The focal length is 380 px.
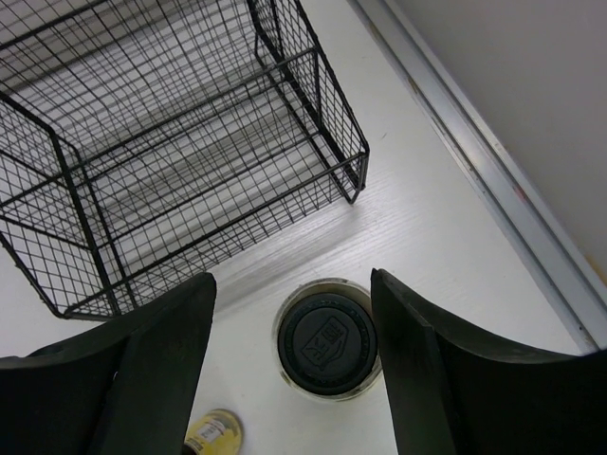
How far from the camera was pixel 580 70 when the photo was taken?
0.302m

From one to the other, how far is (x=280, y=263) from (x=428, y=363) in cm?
29.7

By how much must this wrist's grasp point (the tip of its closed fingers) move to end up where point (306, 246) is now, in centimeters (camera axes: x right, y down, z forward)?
(0.7, -0.3, 22.4)

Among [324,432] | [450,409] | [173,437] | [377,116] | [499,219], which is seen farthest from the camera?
[377,116]

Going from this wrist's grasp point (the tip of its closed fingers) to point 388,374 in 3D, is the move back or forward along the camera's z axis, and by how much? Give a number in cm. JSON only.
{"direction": "back", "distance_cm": 3.1}

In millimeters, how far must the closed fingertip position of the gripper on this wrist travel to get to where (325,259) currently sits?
221

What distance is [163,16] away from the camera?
466mm

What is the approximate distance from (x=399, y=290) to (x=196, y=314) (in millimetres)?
67

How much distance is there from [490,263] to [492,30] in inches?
9.00

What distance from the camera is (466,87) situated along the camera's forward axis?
1.372 ft

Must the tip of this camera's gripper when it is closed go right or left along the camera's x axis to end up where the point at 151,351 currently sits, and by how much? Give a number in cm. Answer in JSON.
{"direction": "left", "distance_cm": 3.2}

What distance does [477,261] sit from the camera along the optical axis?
35.8cm

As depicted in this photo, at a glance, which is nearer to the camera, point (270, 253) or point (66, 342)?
point (66, 342)

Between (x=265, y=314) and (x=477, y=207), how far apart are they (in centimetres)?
23.5

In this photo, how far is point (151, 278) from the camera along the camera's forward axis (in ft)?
1.224

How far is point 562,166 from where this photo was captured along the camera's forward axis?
349 mm

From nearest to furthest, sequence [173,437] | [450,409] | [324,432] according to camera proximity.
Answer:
[450,409], [173,437], [324,432]

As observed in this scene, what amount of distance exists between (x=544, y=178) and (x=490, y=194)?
0.053 meters

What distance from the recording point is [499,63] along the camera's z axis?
0.373m

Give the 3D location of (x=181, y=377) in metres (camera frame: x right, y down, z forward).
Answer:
(-0.037, 0.044, 0.110)

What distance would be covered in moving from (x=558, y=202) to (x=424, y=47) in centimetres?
23.2

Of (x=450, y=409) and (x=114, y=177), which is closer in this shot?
(x=450, y=409)

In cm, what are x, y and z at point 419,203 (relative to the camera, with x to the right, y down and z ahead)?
(11.5, -2.7, 37.8)

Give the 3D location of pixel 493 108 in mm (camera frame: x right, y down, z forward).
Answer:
(202, -131, 398)

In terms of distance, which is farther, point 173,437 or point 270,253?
point 270,253

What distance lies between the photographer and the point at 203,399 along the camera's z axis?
341 mm

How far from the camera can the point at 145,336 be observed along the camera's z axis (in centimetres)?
8.7
